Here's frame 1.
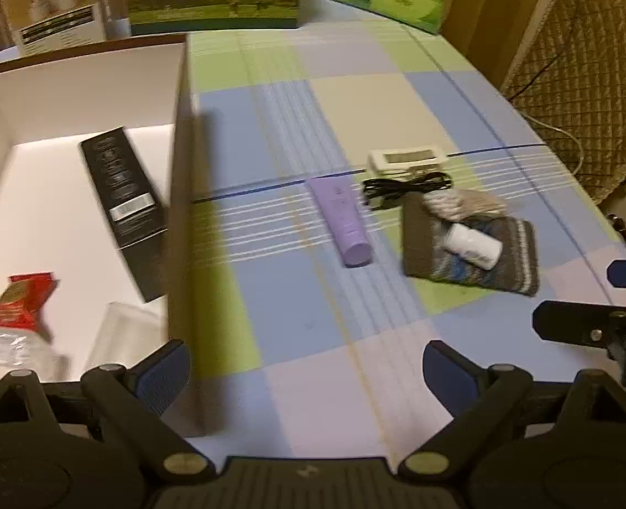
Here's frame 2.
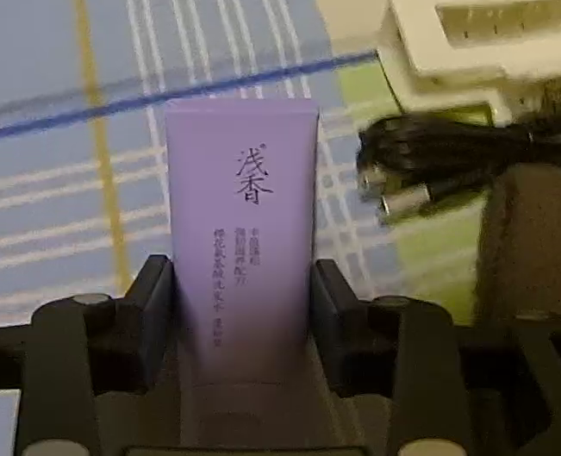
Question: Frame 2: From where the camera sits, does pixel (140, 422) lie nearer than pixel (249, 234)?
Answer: No.

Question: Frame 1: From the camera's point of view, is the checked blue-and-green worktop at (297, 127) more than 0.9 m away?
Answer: No.

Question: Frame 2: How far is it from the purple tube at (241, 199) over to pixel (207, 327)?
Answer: Estimated: 0.028 m.

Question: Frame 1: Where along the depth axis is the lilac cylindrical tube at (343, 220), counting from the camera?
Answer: Maybe 0.360 m.

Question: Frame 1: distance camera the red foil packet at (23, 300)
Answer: 0.267 m, roughly.

